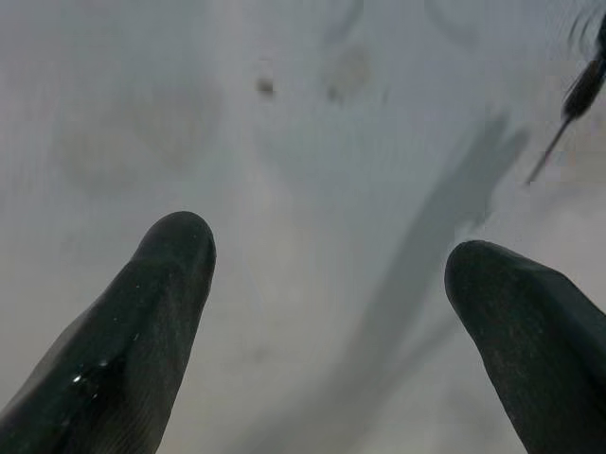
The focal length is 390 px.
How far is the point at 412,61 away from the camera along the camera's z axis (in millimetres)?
198

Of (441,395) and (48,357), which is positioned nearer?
(48,357)

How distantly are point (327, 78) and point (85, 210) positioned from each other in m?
0.14

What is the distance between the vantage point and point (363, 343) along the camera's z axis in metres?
0.31

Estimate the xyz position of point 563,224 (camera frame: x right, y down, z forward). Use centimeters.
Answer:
(19.0, -0.2, 28.2)

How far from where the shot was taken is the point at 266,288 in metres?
0.26

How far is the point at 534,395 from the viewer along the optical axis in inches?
2.75

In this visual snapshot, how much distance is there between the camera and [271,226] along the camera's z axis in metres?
0.23

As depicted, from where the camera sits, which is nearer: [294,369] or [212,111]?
[212,111]

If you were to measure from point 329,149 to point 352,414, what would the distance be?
0.851 ft

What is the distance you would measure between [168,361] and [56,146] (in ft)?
0.52

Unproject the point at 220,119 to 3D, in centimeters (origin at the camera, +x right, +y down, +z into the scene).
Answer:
(-4.3, -5.4, 19.2)

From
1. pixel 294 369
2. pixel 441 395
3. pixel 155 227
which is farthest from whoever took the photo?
pixel 441 395

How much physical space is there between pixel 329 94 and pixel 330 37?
2.7cm

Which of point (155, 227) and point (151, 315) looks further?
point (155, 227)

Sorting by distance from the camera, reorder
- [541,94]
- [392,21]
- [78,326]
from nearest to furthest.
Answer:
[78,326], [392,21], [541,94]

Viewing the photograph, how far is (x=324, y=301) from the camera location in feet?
0.90

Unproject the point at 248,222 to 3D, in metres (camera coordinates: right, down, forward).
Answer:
(-0.034, -0.003, 0.225)

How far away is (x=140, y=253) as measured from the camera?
0.08 m

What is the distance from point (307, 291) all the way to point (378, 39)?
16.1cm

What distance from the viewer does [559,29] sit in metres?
0.20

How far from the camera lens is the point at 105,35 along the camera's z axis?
16.3cm

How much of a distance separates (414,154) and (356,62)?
65 millimetres
